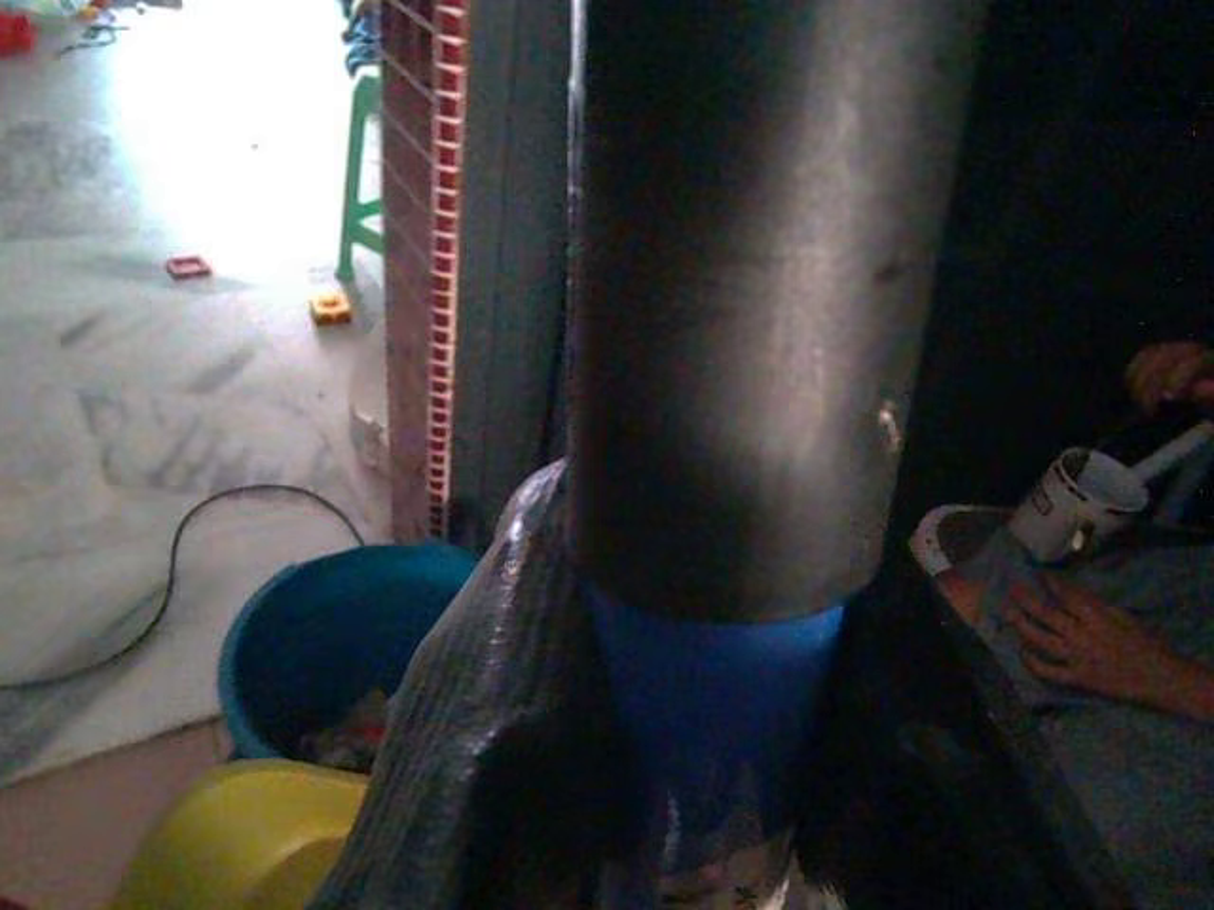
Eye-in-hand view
**Along whichever side is longest, how long is the cup at <1089, 493> in mm? Tell me briefly.**
112mm.

**What is the depth value of the cup at <1089, 493> in mm? Tell me briefly.**
About 674mm.

